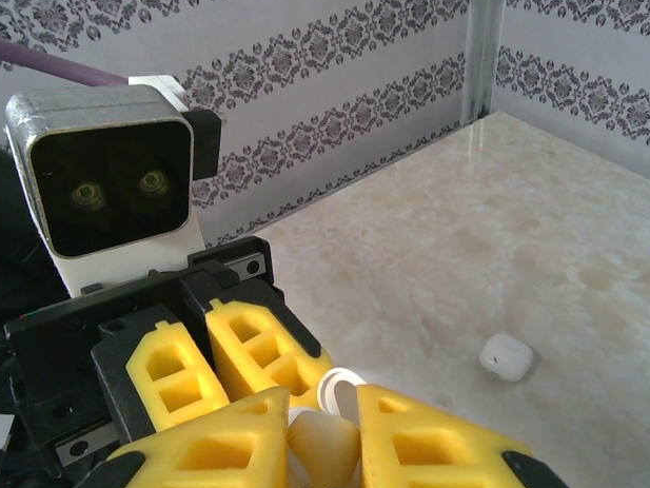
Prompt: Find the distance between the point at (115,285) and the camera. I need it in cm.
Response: About 15.0cm

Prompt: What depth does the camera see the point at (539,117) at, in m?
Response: About 0.711m

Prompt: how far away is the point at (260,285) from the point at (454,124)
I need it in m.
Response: About 0.784m

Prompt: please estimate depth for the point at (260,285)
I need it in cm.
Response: About 14.7cm

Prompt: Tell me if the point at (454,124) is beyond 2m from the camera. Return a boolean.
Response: False

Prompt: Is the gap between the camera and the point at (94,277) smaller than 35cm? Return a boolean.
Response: True

